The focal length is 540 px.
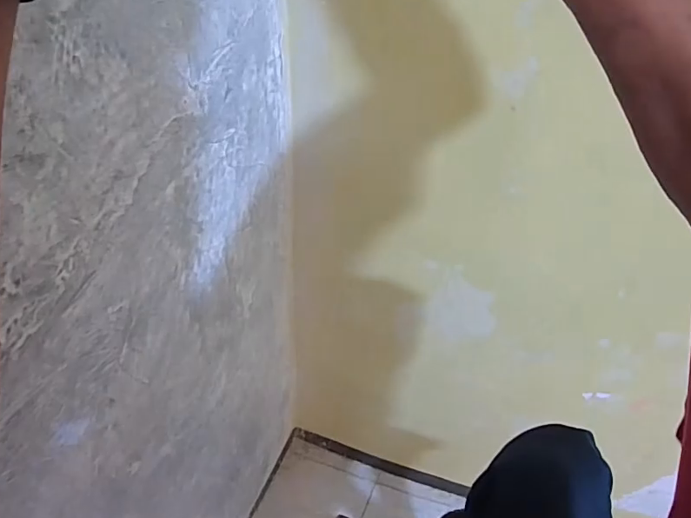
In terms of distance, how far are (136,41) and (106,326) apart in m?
0.208

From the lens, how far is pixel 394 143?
59.5 centimetres

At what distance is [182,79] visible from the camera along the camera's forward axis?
358 mm

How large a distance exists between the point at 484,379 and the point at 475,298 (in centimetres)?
22.4

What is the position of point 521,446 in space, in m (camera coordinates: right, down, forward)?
(0.161, 0.167, 0.436)

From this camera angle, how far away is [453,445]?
3.730ft

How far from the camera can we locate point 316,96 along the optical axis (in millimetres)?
579

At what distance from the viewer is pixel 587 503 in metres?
0.371

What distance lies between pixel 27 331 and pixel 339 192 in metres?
0.471

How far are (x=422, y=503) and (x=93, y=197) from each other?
139.7 centimetres

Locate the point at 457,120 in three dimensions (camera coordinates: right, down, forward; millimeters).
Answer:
(120, -140, 538)

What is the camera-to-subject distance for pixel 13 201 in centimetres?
23.5

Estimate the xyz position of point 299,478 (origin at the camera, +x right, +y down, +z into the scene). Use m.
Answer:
(-0.116, 0.674, 1.534)

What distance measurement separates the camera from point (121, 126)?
30.5 centimetres

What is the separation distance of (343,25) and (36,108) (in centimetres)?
34.4

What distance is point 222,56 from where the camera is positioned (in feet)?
1.332

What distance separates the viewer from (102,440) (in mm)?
416
